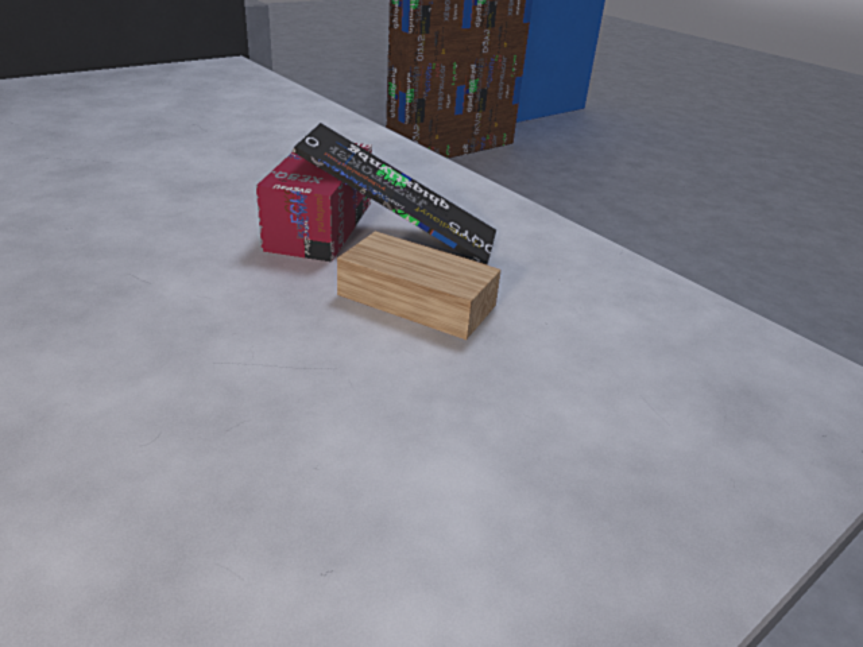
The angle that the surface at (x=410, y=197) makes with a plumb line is 65 degrees.
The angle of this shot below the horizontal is 34 degrees.
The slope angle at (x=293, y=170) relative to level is 0 degrees.
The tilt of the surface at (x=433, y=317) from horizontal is 90 degrees.
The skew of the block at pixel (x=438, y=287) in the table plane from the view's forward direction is 65 degrees.
